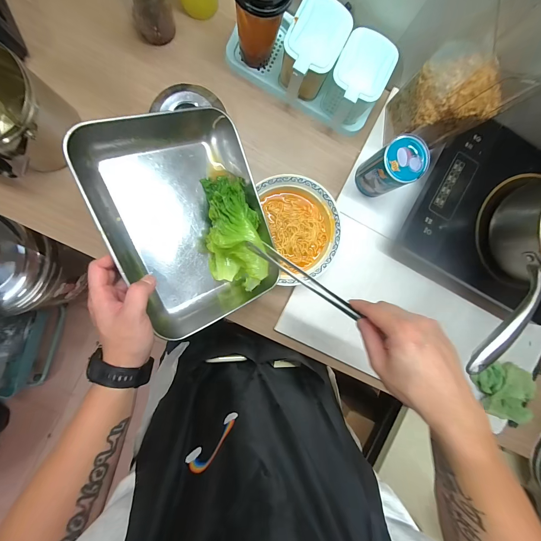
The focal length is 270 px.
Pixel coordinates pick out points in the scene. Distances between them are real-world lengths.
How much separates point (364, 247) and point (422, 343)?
31.2 centimetres

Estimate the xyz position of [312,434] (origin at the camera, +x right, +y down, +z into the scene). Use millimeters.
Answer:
(49, 192, 310)

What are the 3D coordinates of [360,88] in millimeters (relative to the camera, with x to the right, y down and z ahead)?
(144, -292, 427)

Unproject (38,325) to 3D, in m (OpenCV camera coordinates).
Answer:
(-0.955, 0.228, 1.094)

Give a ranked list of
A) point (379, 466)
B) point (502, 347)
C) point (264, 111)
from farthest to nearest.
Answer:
point (379, 466) > point (264, 111) > point (502, 347)

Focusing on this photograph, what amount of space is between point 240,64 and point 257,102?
74mm

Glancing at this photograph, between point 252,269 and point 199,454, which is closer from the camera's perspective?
point 199,454

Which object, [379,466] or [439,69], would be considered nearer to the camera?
[439,69]

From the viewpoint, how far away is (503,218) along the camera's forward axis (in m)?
0.46

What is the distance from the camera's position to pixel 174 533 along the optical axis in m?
0.20

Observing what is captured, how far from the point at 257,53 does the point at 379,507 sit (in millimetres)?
634

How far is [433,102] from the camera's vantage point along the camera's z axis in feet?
1.32

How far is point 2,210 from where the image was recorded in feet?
1.56

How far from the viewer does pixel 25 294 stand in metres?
0.82

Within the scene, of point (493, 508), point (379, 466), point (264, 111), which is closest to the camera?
point (493, 508)

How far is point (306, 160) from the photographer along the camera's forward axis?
0.54 meters

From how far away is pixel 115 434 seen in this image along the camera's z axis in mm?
297

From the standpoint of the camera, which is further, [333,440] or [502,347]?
[502,347]

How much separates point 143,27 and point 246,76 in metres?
0.19

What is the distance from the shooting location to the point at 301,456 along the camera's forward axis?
0.27 m

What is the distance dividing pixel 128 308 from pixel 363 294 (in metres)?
0.43

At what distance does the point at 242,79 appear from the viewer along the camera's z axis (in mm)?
500

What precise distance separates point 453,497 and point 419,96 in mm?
527
